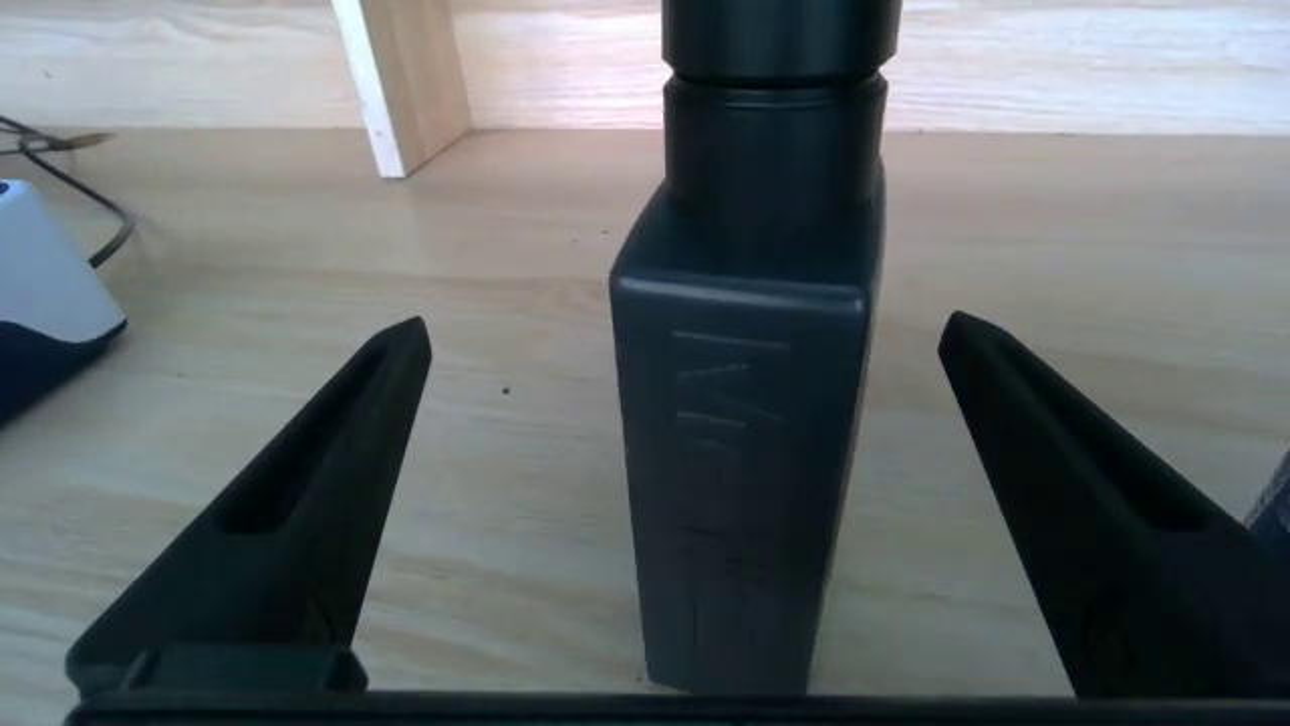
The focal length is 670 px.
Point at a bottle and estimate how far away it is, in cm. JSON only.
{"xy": [744, 404], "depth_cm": 8.3}
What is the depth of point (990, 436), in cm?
10.3
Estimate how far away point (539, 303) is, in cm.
27.4
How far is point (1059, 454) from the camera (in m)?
0.086
